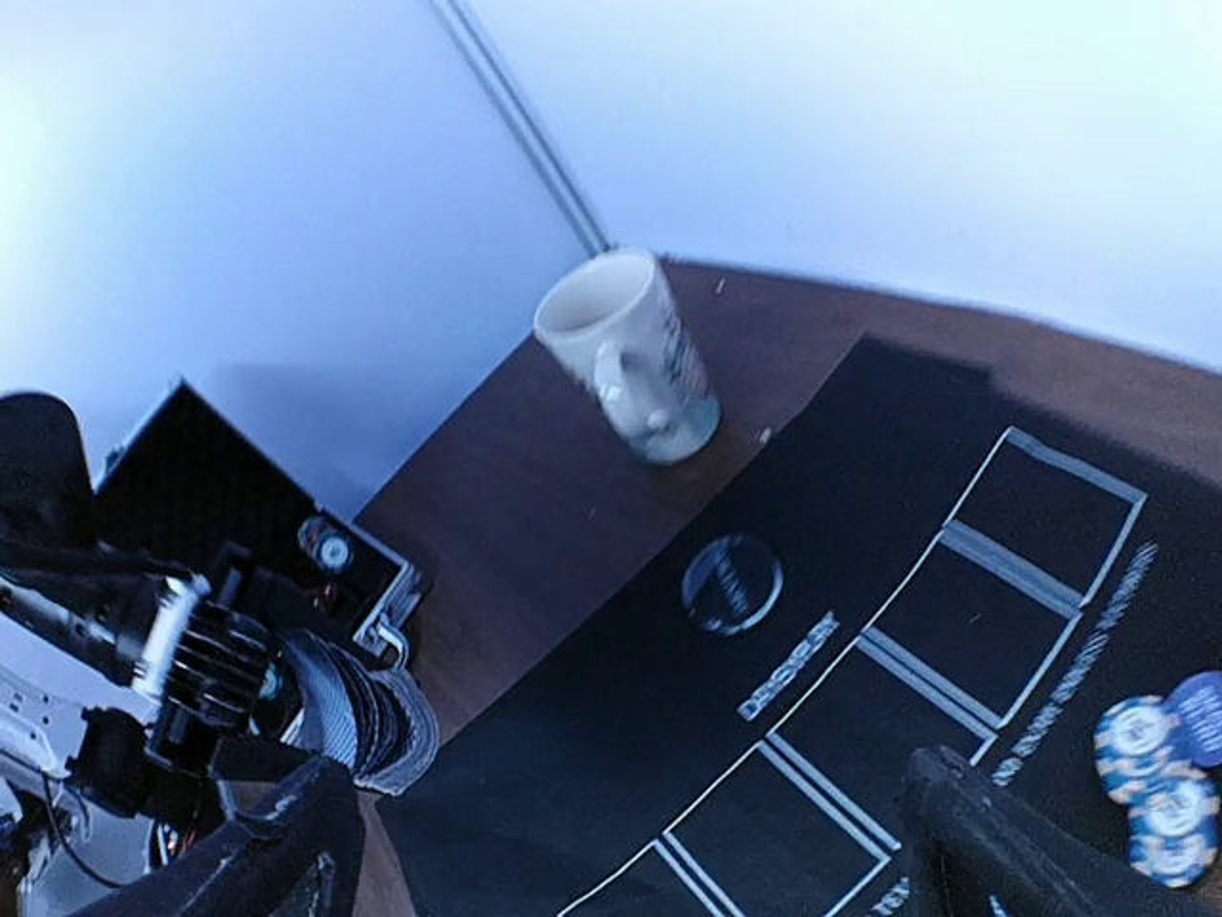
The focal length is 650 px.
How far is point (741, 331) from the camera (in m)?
0.552
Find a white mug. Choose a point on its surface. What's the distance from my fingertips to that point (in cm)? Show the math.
Where the fingertips would meet: at (630, 803), depth ≈ 9.2 cm
White mug: at (608, 323), depth ≈ 39.0 cm
Forward = object depth − fingertip depth = 39.0 − 9.2 = 29.8 cm
Right of the fingertips ≈ -0.9 cm
Down from the fingertips ≈ -13.4 cm
Total distance = √(forward² + right² + down²) = √(29.8² + (-0.9)² + (-13.4)²) = 32.7 cm
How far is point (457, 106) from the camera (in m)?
0.648
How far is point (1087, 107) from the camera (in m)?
0.268
